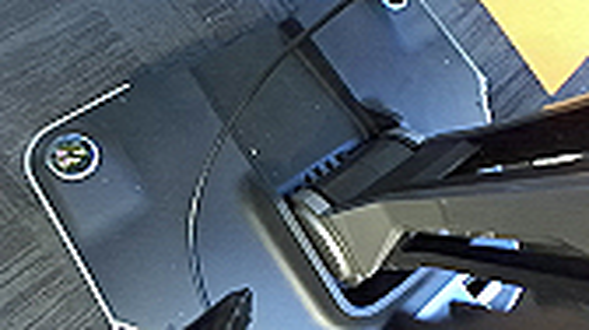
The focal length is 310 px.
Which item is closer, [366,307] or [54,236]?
[366,307]

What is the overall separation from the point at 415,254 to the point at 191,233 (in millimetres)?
252

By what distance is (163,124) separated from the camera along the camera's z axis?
406 mm

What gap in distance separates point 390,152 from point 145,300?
0.33 meters

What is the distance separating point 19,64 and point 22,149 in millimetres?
167

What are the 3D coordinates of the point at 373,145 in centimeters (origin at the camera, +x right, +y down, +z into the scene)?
(10.3, -3.5, 38.9)

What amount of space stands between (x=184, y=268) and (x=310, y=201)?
0.554 ft

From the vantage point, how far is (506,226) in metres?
0.17

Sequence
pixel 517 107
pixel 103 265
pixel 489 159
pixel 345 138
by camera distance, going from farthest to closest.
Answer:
pixel 517 107, pixel 345 138, pixel 103 265, pixel 489 159

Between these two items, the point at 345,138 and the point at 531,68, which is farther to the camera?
the point at 531,68

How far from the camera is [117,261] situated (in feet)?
1.17

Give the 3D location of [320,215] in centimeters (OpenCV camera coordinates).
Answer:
(3.1, 4.3, 32.3)

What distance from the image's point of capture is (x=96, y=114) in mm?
391

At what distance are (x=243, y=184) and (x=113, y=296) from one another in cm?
19.2

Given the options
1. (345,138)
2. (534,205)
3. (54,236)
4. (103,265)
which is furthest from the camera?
(54,236)

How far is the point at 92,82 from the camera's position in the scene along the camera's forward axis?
636 millimetres

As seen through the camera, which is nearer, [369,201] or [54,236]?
[369,201]

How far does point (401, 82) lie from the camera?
49.7cm

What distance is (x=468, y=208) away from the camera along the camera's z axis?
18.6cm

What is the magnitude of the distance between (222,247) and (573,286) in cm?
31.7

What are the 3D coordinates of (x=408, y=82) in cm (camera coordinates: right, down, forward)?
(18.8, -14.5, 49.9)

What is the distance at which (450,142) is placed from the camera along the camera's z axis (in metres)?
0.28

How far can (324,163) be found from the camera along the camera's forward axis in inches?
18.14
